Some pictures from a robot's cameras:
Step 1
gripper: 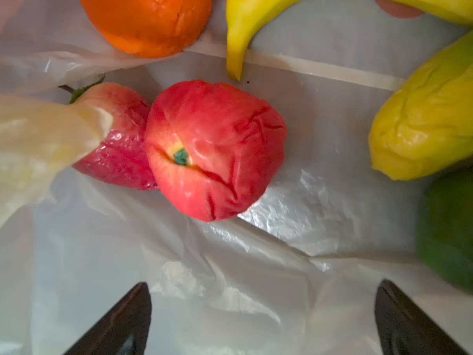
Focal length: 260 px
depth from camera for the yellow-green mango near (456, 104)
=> 10.6 centimetres, roughly.
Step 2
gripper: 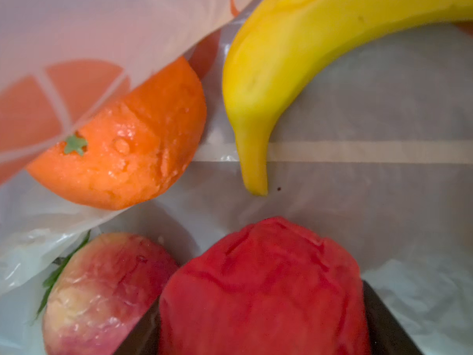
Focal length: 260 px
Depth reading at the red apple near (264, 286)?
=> Maybe 7.6 centimetres.
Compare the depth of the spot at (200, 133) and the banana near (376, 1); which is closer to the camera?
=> Going with the banana near (376, 1).
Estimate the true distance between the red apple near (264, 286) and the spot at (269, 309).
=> The distance is about 0.6 centimetres.
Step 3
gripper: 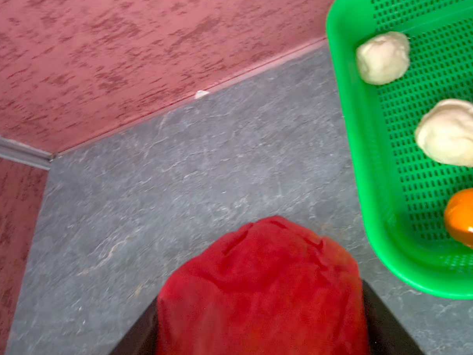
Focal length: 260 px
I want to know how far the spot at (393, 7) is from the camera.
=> 34.3 centimetres.
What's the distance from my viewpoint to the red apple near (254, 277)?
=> It's 8.1 centimetres away.
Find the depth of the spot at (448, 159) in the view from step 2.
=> Roughly 9.3 centimetres from the viewpoint.
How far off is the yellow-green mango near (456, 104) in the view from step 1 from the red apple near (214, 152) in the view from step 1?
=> Looks like 11.0 centimetres.
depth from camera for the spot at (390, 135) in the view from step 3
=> Maybe 35.3 centimetres.
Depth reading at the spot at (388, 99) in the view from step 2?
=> 9.8 centimetres or so.
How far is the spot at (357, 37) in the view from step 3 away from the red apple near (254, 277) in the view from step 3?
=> About 41.1 centimetres, straight-line.
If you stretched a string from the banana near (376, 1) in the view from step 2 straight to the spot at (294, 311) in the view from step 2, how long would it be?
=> roughly 9.0 centimetres
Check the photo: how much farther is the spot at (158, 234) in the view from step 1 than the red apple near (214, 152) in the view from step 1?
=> by 8.3 centimetres
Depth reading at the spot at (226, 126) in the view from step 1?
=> Looks like 11.8 centimetres.
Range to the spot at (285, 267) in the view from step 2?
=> Somewhere near 8.1 centimetres.
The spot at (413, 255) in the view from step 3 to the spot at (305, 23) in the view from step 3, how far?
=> It's about 37.7 centimetres.
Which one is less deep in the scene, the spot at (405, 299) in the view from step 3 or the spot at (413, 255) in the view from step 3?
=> It's the spot at (413, 255) in the view from step 3.
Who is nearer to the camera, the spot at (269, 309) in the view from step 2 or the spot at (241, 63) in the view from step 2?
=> The nearer one is the spot at (269, 309) in the view from step 2.
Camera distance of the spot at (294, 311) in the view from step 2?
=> 7.1 centimetres.
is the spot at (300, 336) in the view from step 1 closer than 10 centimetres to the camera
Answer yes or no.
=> no
